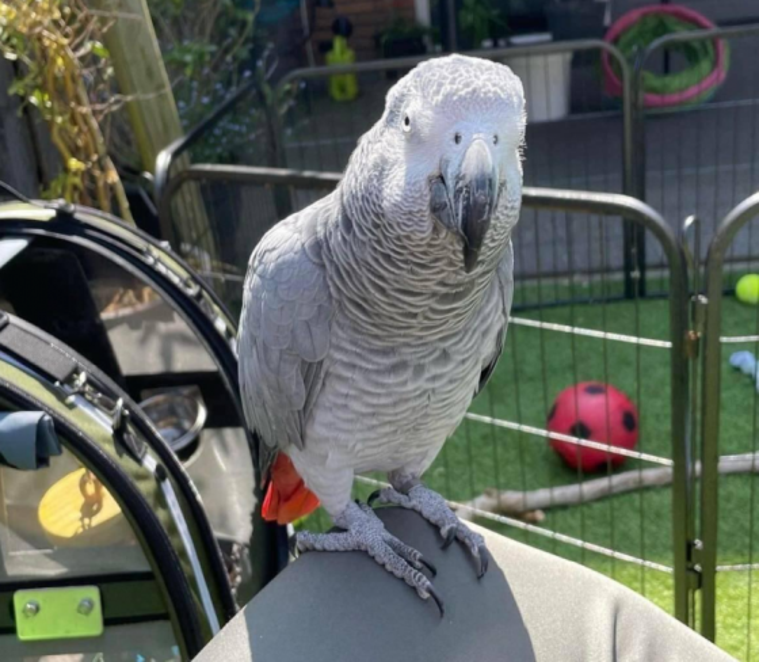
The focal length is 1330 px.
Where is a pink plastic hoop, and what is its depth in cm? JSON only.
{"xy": [664, 96], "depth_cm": 409.0}
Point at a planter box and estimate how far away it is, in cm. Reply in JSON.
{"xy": [544, 82], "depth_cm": 430.7}
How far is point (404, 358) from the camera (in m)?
1.659
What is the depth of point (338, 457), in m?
1.737
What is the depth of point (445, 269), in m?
1.517
